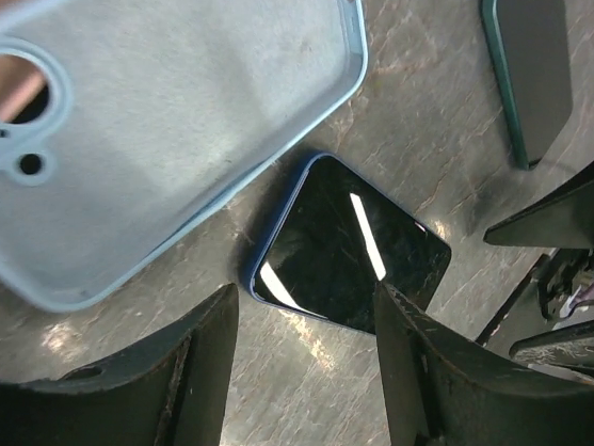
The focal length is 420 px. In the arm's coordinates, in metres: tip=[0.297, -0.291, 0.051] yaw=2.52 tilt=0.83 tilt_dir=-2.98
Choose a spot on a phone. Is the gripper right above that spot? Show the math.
Phone: pixel (338, 238)
Where the gripper would land: (258, 263)
Gap right in the image ~ 0.043 m
Gap up in the image ~ 0.001 m
Image right, in the arm's axes = (cos(yaw), sin(yaw)) = (cos(2.52), sin(2.52)) = (-0.813, 0.582)
Image up, in the arm's axes = (-sin(yaw), cos(yaw)) = (-0.582, -0.813)
Move = gap right * image right + gap up * image up = 0.043 * (-0.813, 0.582) + 0.001 * (-0.582, -0.813) = (-0.036, 0.024) m
New position = tip + move = (0.297, -0.291) + (-0.036, 0.024) = (0.261, -0.267) m
Distance to move = sqrt((-0.036)**2 + 0.024**2) = 0.043 m
Lined up (within 0.02 m)? 0.043 >= 0.02, so no
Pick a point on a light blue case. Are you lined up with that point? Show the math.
Light blue case: pixel (187, 81)
Where the gripper would land: (258, 263)
Gap right in the image ~ -0.021 m
Gap up in the image ~ 0.071 m
Image right, in the arm's axes = (cos(yaw), sin(yaw)) = (cos(2.52), sin(2.52)) = (-0.813, 0.582)
Image up, in the arm's axes = (-sin(yaw), cos(yaw)) = (-0.582, -0.813)
Move = gap right * image right + gap up * image up = -0.021 * (-0.813, 0.582) + 0.071 * (-0.582, -0.813) = (-0.024, -0.070) m
New position = tip + move = (0.297, -0.291) + (-0.024, -0.070) = (0.273, -0.361) m
Distance to move = sqrt((-0.024)**2 + (-0.070)**2) = 0.074 m
Lined up (within 0.02 m)? 0.074 >= 0.02, so no
